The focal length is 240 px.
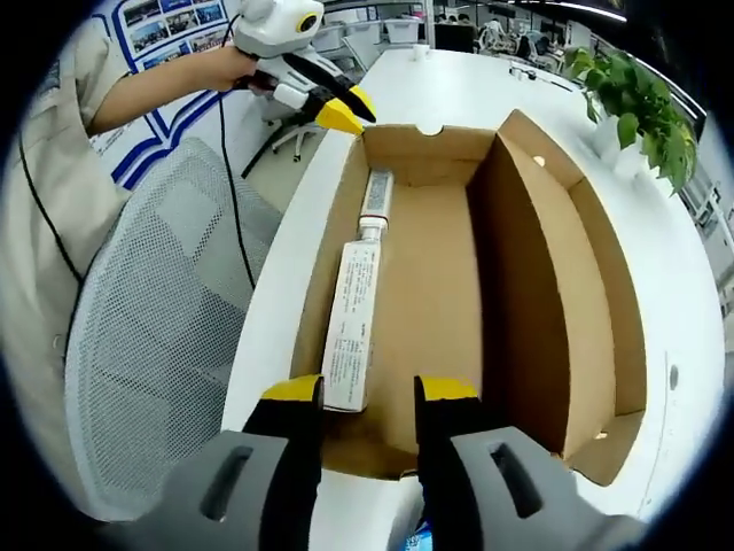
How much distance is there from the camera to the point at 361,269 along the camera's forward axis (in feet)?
0.553

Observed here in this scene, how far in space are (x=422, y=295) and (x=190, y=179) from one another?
27.5 cm

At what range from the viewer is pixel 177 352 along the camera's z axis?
0.625 feet

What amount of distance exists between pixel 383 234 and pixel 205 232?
201 millimetres

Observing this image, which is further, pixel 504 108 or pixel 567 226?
pixel 504 108

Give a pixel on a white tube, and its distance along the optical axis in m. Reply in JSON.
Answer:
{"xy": [375, 201], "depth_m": 0.245}

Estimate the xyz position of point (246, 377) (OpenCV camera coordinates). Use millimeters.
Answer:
(-121, 105, 202)

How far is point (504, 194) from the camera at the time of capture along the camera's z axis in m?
0.196

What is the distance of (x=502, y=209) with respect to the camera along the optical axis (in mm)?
199

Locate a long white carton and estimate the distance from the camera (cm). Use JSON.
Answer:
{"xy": [353, 312], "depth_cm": 15.3}

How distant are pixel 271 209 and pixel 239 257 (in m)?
0.077

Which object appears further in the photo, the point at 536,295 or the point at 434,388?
the point at 536,295

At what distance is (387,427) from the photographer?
165 millimetres

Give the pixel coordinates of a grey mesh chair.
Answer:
(161, 344)

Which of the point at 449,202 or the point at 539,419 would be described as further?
the point at 449,202

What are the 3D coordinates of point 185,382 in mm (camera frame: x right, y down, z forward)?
(-197, 120, 185)

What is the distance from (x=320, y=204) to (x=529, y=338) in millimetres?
274

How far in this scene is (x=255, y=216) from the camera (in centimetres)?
27.7

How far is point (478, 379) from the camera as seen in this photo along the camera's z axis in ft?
0.566

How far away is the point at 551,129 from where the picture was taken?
0.365m
